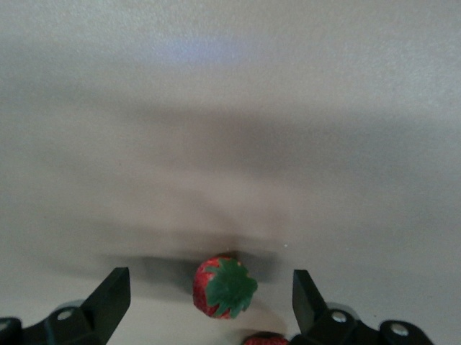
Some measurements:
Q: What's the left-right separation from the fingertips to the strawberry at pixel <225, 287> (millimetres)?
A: right 7 millimeters
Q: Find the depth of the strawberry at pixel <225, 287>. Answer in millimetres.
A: 137 millimeters
